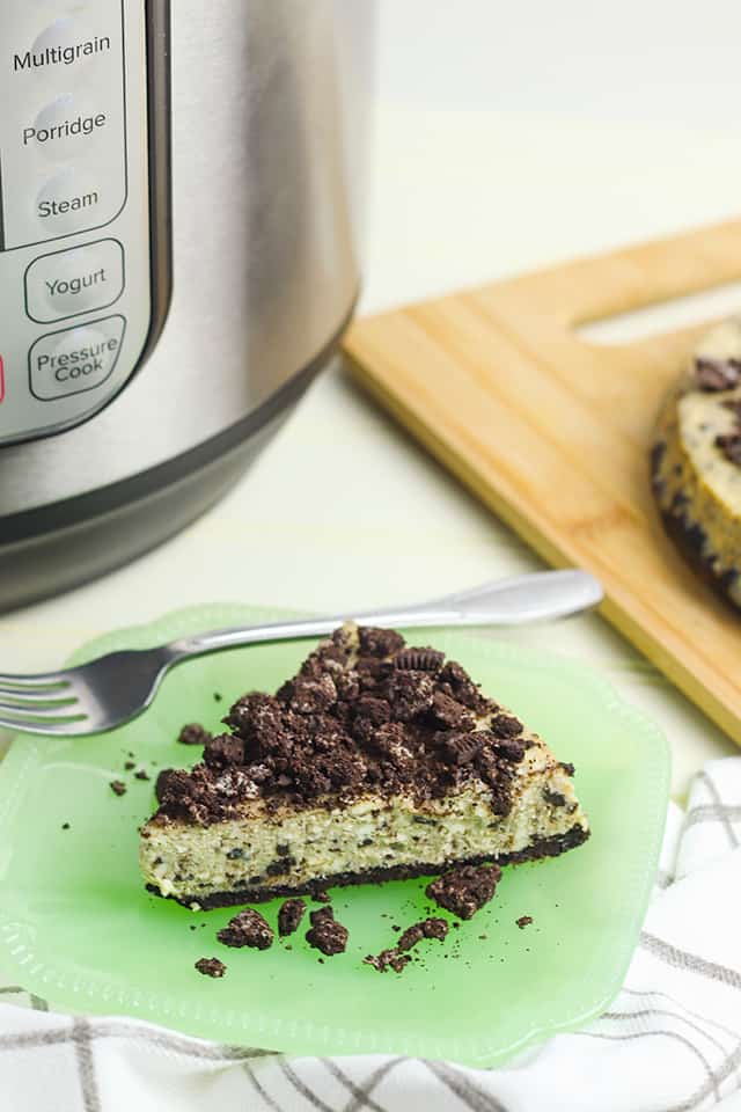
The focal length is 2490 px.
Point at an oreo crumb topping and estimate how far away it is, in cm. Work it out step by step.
Location: (350, 734)
Edge pixels: (159, 776), (513, 717)
Apparent size = √((513 − 159)² + (776 − 717)²) = 359 px
Real size ≈ 7.9 cm
Distance = focal length × real size ÷ apparent size = 2490 × 7.9 ÷ 359 = 54.8 cm
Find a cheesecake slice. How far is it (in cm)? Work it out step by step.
Location: (359, 781)
Edge pixels: (147, 822), (547, 746)
Apparent size = √((547 − 147)² + (822 − 746)²) = 407 px
Real size ≈ 8.9 cm
Distance = focal length × real size ÷ apparent size = 2490 × 8.9 ÷ 407 = 54.4 cm
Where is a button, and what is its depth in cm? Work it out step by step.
Location: (74, 280)
Edge pixels: (26, 302), (123, 260)
Apparent size = √((123 − 26)² + (302 − 260)²) = 106 px
Real size ≈ 2.2 cm
Distance = focal length × real size ÷ apparent size = 2490 × 2.2 ÷ 106 = 51.7 cm
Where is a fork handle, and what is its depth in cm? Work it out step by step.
Location: (440, 611)
Edge pixels: (166, 649), (600, 590)
Apparent size = √((600 − 166)² + (649 − 590)²) = 438 px
Real size ≈ 10.6 cm
Distance = focal length × real size ÷ apparent size = 2490 × 10.6 ÷ 438 = 60.3 cm
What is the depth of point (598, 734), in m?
0.58
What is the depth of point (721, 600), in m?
0.63
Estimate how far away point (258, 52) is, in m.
0.53
